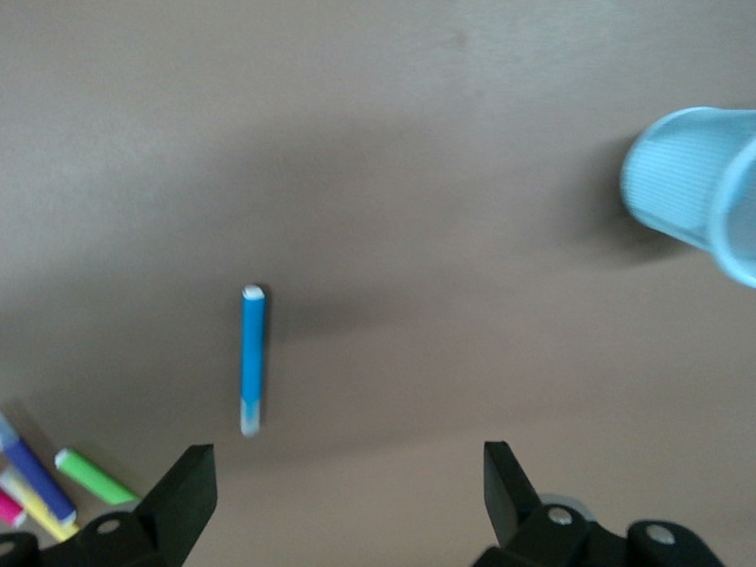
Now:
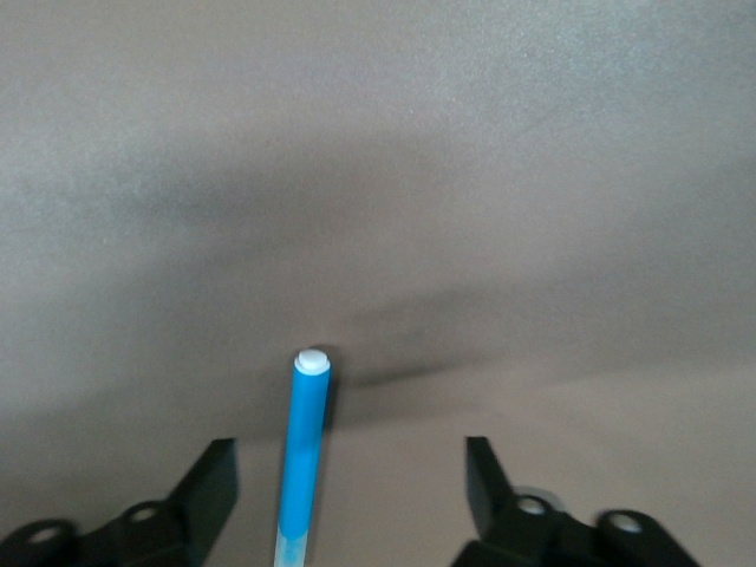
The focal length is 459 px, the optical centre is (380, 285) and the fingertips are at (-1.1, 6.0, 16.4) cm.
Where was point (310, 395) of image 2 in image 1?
[253, 317]
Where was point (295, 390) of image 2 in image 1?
[245, 312]
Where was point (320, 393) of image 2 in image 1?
[258, 317]
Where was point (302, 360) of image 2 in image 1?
[247, 293]
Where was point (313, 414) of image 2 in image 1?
[256, 329]
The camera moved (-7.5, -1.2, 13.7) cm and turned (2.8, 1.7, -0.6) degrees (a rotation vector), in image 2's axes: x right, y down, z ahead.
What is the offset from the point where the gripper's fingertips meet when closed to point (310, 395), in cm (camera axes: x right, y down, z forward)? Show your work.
In image 1: (253, 317)
Lens distortion: small
Corrected for the turn = (253, 317) rotated by (-2.8, -1.7, 0.6) degrees = (237, 339)
Parallax in x = 237 - 310 = -73 px
Pixels from centre = 237 - 380 = -143 px
Depth = (focal length · move right - pixels from centre · move ahead) / parallax = (459 · (-7.5) - (-143) · 13.7) / (-73) = (-3442.5 - (-1959.1)) / (-73) = -1483.4 / (-73) = 20.3 cm
Right of the camera = (x - centre x) · depth / focal length = (310 - 380) · 20.3 / 459 = -3.1 cm
Down from the camera = (y - centre y) · depth / focal length = (395 - 285) · 20.3 / 459 = 4.9 cm
Offset = (right, down, depth) - fingertips = (-3.1, 4.9, 20.3) - (-1.1, 6.0, 16.4) = (-2.0, -1.1, 3.9) cm
Would the fingertips close on that exact spot? no
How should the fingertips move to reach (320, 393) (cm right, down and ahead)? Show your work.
In image 1: (258, 317)
Lens distortion: small
Corrected for the turn = (258, 317) rotated by (-2.8, -1.7, 0.6) degrees = (242, 339)
Parallax in x = 242 - 320 = -78 px
Pixels from centre = 242 - 380 = -138 px
Depth = (focal length · move right - pixels from centre · move ahead) / parallax = (459 · (-7.5) - (-138) · 13.7) / (-78) = (-3442.5 - (-1890.6)) / (-78) = -1551.9 / (-78) = 19.9 cm
Right of the camera = (x - centre x) · depth / focal length = (320 - 380) · 19.9 / 459 = -2.6 cm
Down from the camera = (y - centre y) · depth / focal length = (393 - 285) · 19.9 / 459 = 4.7 cm
Offset = (right, down, depth) - fingertips = (-2.6, 4.7, 19.9) - (-1.1, 6.0, 16.4) = (-1.5, -1.3, 3.5) cm
Would the fingertips close on that exact spot? no
